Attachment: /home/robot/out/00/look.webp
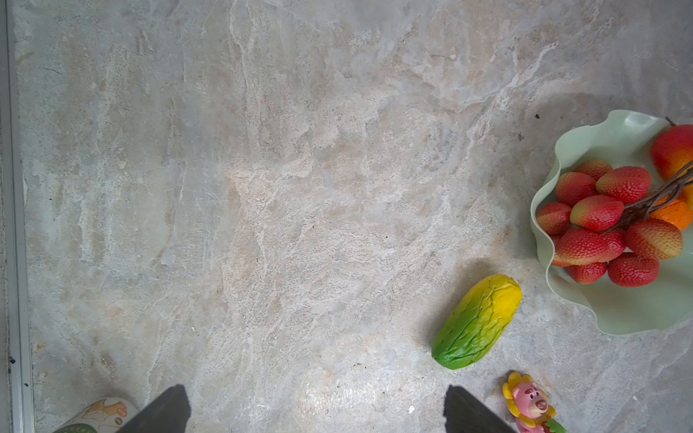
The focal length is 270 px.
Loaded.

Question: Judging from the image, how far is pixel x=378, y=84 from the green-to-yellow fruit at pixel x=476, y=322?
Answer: 11.0 in

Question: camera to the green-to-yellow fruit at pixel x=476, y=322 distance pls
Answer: 12.3 in

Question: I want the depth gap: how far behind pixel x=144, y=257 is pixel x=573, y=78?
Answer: 5.7 in

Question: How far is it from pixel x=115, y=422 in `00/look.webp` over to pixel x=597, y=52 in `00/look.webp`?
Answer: 27.7 in

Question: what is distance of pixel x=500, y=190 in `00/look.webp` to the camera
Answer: 14.9 in

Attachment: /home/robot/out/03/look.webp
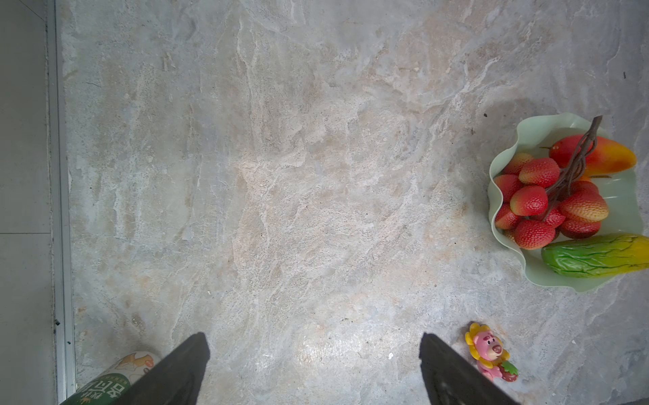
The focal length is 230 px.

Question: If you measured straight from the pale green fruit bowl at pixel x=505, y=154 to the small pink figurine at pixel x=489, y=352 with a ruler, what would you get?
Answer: 10.2 in

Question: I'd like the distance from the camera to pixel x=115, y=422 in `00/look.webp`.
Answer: 8.8 in

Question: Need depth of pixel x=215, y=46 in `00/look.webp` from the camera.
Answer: 12.2 in

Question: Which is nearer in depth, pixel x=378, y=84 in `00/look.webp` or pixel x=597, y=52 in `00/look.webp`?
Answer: pixel x=378, y=84 in `00/look.webp`

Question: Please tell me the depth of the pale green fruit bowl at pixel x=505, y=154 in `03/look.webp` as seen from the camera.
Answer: 12.2 in

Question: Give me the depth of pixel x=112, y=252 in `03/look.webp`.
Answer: 11.4 in

